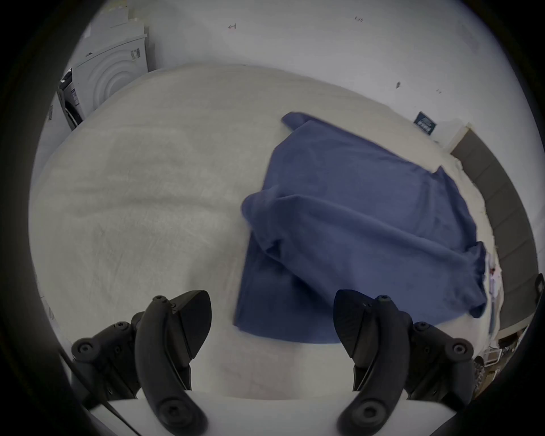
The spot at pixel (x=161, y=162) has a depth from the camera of 172mm.
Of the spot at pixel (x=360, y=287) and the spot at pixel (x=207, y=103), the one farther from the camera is the spot at pixel (x=207, y=103).
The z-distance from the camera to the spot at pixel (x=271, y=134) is 222mm.
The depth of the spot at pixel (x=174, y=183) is 160mm.
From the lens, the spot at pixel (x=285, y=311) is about 117mm away.
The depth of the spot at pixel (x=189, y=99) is 269mm.
